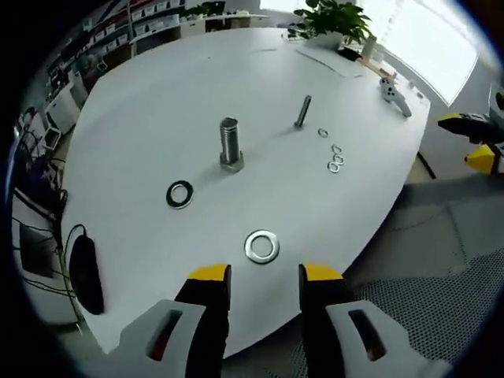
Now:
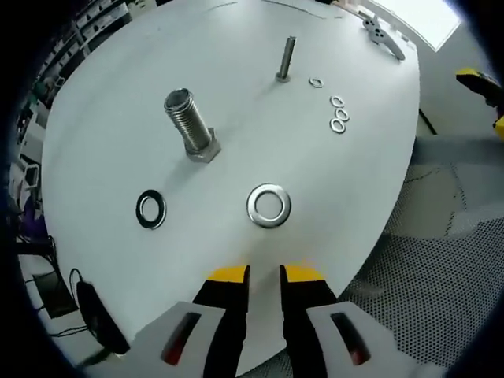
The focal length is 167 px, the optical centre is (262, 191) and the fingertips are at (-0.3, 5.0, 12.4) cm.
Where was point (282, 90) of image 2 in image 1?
[296, 135]
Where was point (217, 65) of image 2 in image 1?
[252, 105]
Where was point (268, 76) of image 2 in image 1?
[288, 122]
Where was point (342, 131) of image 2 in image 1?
[337, 171]
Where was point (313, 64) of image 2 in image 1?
[324, 117]
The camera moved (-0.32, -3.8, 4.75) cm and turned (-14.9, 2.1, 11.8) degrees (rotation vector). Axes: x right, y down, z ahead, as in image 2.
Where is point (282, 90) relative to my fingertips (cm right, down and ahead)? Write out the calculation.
Same point in image 1: (296, 135)
Lens distortion: too large to triangulate
Depth by eye: about 16.2 cm
Right of the camera: about 2.3 cm
Down from the camera: about -11.3 cm
Offset = (right, down, depth) - fingertips = (2.3, -11.3, 16.2) - (-0.3, 5.0, 12.4) = (2.6, -16.3, 3.8) cm
Between the fingers? no
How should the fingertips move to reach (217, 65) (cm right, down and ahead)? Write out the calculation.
Same point in image 1: (252, 105)
Lens distortion: too large to triangulate
Depth by eye: about 16.5 cm
Right of the camera: about -5.8 cm
Down from the camera: about -16.3 cm
Offset = (right, down, depth) - fingertips = (-5.8, -16.3, 16.5) - (-0.3, 5.0, 12.4) = (-5.5, -21.3, 4.1) cm
Between the fingers? no
